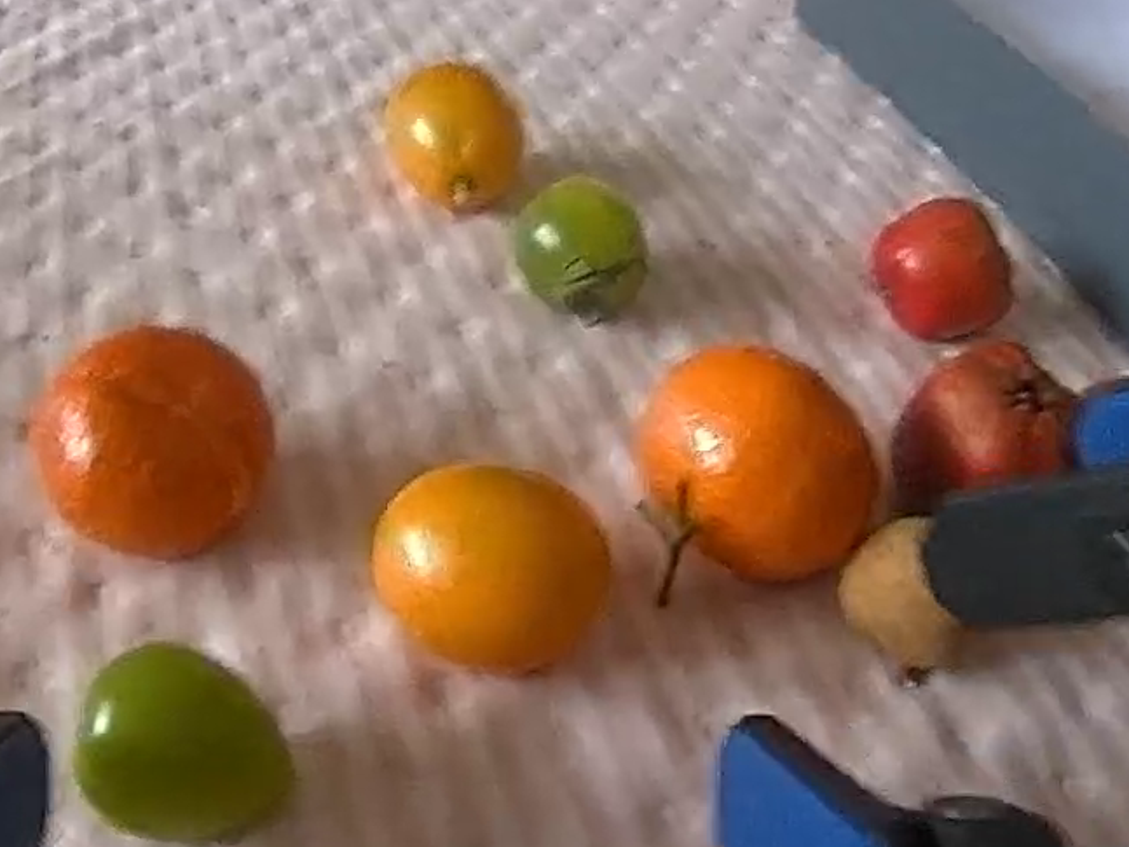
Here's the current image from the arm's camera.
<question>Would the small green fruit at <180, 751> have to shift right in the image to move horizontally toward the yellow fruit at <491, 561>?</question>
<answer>Yes.</answer>
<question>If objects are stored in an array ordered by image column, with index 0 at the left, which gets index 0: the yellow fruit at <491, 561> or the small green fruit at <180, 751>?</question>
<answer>The small green fruit.</answer>
